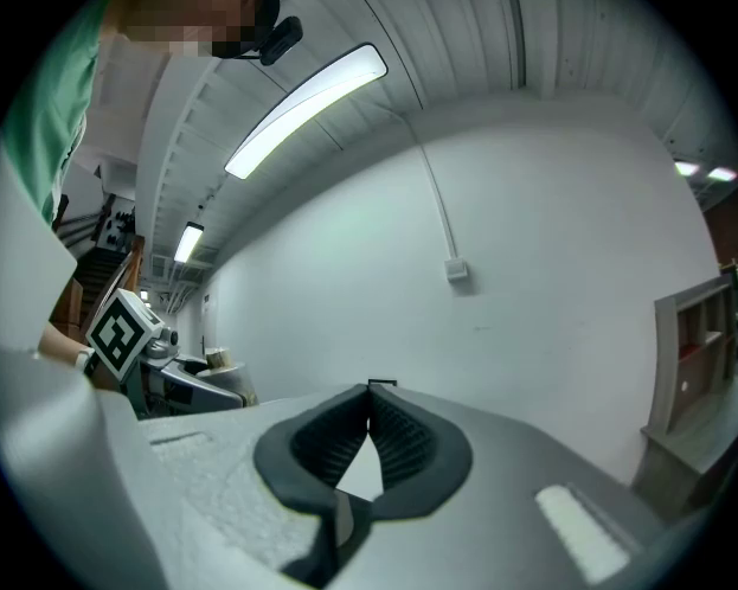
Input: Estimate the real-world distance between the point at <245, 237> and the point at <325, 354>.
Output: Around 186.2 centimeters, point to point.
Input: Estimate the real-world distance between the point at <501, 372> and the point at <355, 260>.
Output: Around 91.1 centimeters, point to point.
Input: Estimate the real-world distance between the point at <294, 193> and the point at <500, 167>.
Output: Around 165.1 centimeters, point to point.
